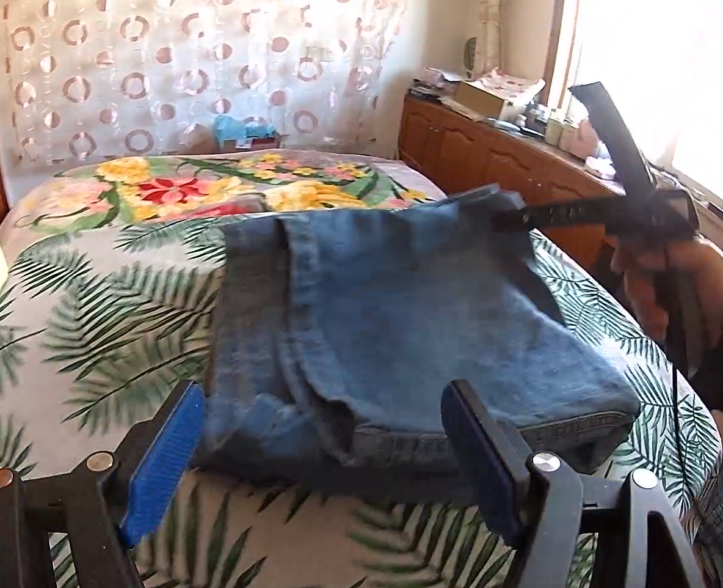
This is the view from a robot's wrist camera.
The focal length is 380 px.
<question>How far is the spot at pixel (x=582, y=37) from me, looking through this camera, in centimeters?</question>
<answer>138.1 centimeters</answer>
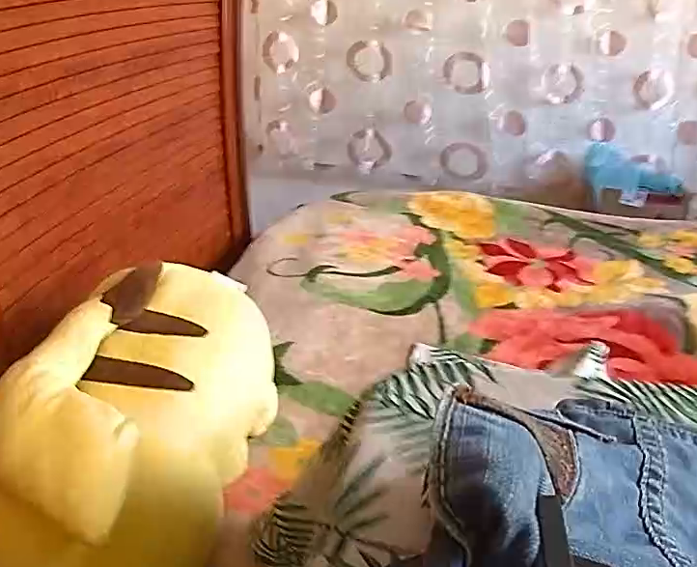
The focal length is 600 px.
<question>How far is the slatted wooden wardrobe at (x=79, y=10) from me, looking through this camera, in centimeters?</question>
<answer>64.4 centimeters</answer>
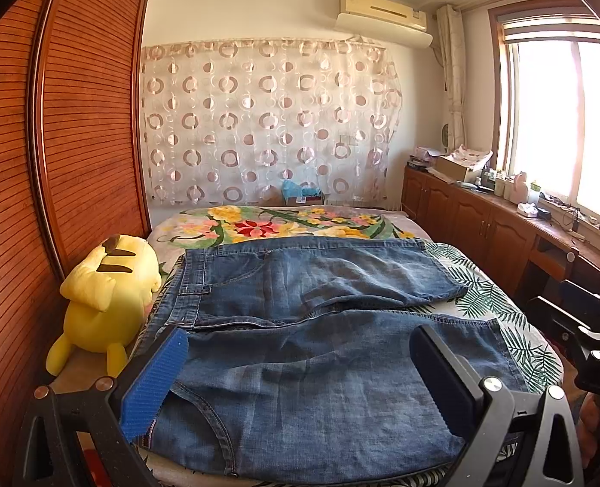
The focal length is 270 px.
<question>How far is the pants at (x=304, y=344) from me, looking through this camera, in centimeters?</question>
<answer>30.6 centimeters</answer>
